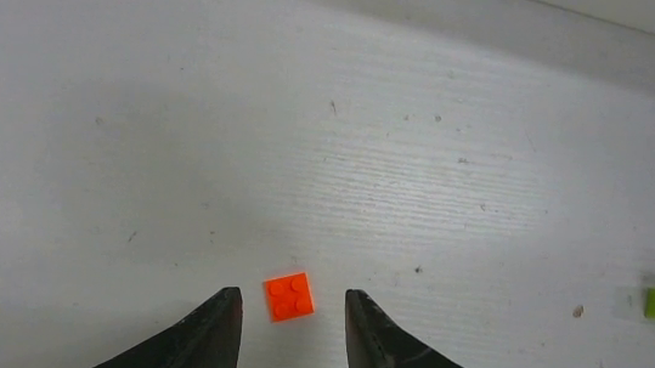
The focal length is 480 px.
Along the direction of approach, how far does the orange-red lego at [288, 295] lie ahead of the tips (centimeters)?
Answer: 1.8 centimeters
